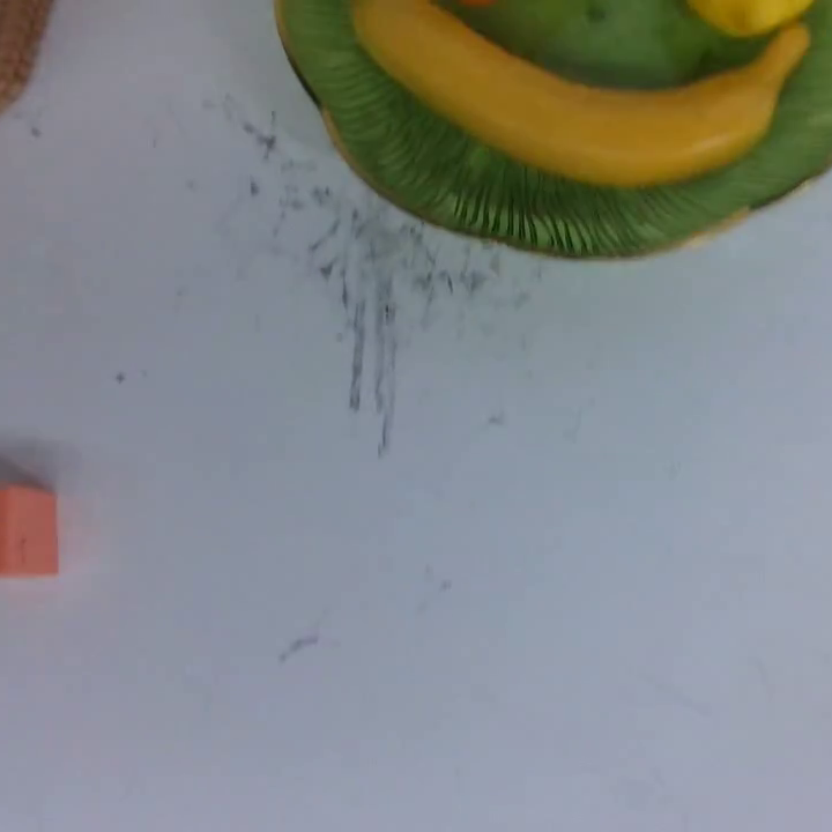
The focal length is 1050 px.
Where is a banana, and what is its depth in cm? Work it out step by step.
Location: (609, 136)
Opposite edges: (404, 85), (774, 109)
Size in pixels = sqrt((774 - 404)^2 + (109 - 85)^2) = 371 px
Actual size ≈ 13.9 cm
Depth = focal length * actual size / size in pixels = 1050 * 13.9 / 371 = 39.3 cm
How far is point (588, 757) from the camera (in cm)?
39.6
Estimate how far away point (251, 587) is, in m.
0.422
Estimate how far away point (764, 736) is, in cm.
38.9
